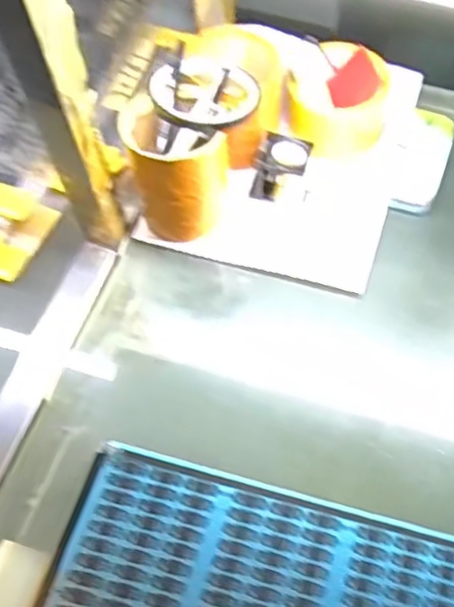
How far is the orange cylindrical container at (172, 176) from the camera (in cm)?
52.6
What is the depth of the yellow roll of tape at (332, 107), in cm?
59.5
